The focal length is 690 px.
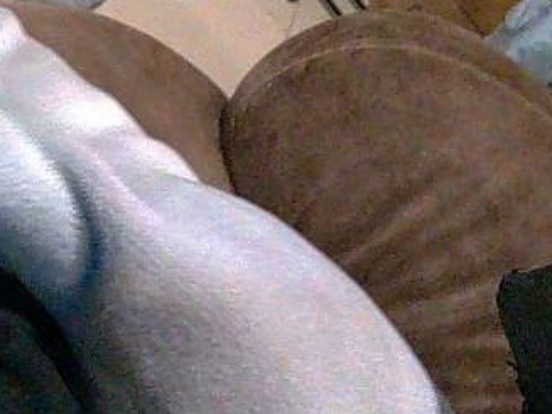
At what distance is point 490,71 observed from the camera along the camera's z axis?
24.91 inches

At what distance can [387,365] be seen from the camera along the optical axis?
94mm

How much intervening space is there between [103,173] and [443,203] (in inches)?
22.39

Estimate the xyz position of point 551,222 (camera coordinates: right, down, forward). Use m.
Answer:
(0.236, 0.013, 0.601)

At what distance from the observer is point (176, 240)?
0.08 metres

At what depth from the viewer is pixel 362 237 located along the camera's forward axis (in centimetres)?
65.2

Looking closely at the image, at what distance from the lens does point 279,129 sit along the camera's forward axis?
661 mm

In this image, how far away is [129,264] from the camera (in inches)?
2.96

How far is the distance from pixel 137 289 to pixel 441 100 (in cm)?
57.6

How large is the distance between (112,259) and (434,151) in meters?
0.57

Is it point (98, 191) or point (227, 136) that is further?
point (227, 136)

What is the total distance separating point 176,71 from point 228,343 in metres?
0.66

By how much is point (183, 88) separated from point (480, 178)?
1.003ft

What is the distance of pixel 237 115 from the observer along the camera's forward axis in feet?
2.28

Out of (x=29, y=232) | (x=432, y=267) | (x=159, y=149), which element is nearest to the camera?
(x=29, y=232)

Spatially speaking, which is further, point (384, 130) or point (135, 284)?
point (384, 130)

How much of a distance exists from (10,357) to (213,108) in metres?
0.66

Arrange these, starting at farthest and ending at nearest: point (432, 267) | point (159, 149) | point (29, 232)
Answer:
point (432, 267)
point (159, 149)
point (29, 232)

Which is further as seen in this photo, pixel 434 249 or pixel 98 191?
pixel 434 249

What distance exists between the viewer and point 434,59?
626mm

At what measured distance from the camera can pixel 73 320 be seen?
77 millimetres

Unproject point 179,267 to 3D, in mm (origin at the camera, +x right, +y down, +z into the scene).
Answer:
(-11, 7, 76)

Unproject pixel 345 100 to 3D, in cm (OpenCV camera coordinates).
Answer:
(6.2, -9.7, 63.2)
